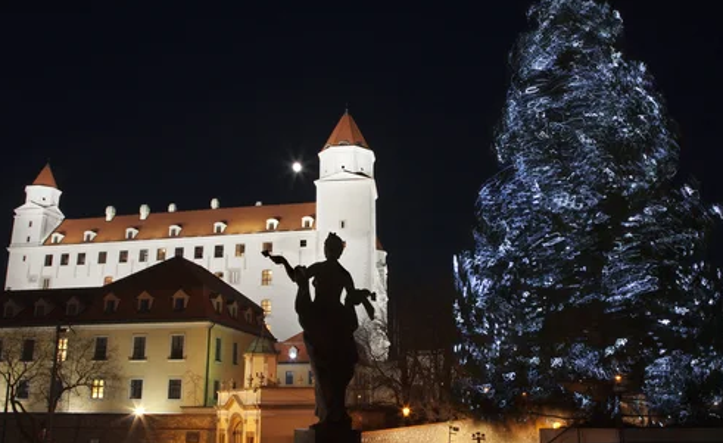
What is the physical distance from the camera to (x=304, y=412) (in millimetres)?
42345

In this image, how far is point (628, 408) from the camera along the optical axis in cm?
2229

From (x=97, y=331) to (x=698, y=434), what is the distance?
132 feet

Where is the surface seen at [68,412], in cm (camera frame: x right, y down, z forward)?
(-1804, 1179, 4680)

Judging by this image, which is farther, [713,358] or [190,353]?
[190,353]

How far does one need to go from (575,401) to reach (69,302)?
1591 inches

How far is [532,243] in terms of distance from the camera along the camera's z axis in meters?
23.9

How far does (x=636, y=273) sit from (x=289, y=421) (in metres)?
25.4

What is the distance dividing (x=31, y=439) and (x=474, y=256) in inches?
1126

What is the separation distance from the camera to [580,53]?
2546 centimetres

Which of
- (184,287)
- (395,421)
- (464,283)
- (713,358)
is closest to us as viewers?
(713,358)

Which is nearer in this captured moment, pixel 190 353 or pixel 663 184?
pixel 663 184

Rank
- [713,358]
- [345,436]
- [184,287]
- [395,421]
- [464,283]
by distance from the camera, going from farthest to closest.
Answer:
[184,287] → [395,421] → [464,283] → [713,358] → [345,436]

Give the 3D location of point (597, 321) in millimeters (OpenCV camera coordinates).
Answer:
(6704, 2852, 21975)

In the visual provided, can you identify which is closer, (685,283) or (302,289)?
(302,289)

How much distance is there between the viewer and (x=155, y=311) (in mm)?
50197

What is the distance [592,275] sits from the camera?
2263cm

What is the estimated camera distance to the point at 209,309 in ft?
164

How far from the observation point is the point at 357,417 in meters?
39.2

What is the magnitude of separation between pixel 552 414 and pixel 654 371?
4.46 meters

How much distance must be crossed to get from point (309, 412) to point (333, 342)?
30.7 meters

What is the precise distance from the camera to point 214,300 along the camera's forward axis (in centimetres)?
5230

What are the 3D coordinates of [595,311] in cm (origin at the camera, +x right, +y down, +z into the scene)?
(671, 258, 2213)
